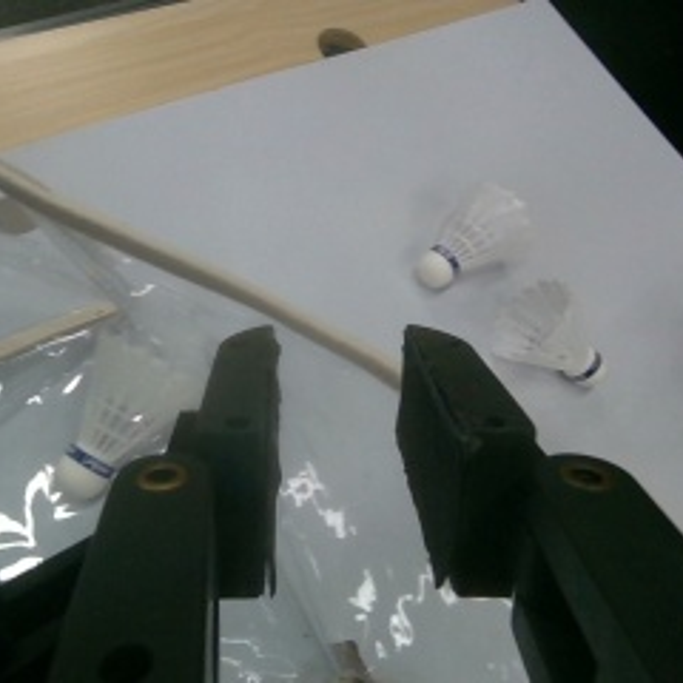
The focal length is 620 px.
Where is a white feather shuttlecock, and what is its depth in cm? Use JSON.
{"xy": [143, 391], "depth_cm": 34.0}
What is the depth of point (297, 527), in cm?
34.3
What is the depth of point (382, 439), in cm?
37.9
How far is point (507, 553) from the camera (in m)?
0.077
